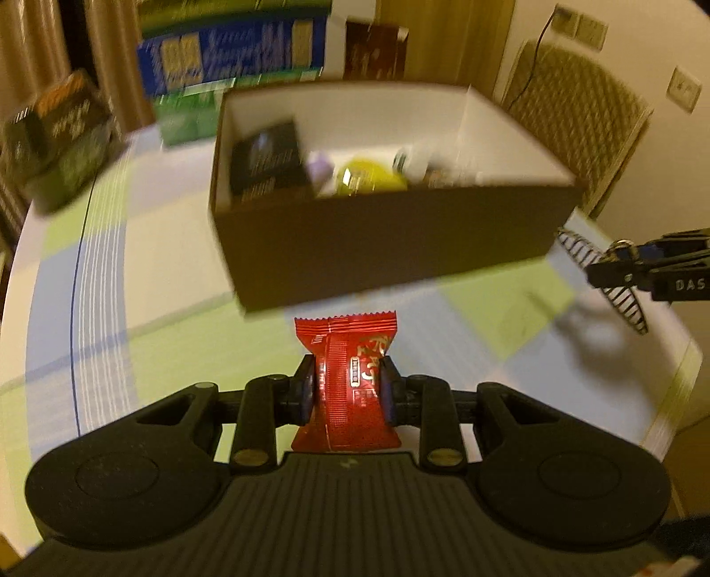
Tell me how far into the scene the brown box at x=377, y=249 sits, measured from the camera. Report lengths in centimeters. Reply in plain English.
Along the camera's viewing axis, the brown box at x=377, y=249 is 25.6cm out.
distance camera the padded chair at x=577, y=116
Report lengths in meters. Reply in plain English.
The padded chair at x=577, y=116 is at a depth of 0.642m.
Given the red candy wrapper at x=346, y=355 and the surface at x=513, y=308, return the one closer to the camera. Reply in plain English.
In the depth comparison of the red candy wrapper at x=346, y=355 and the surface at x=513, y=308, the closer one is the red candy wrapper at x=346, y=355.
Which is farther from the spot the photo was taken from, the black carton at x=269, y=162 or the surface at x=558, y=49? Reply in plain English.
Of the black carton at x=269, y=162 and the surface at x=558, y=49, the more distant from the viewpoint is the surface at x=558, y=49.
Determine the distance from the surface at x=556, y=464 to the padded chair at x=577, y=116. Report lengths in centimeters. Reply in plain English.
The distance of the surface at x=556, y=464 from the padded chair at x=577, y=116 is about 94.9cm.
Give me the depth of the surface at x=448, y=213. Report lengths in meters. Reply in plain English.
Seen from the camera, the surface at x=448, y=213 lies at a depth of 0.242m.
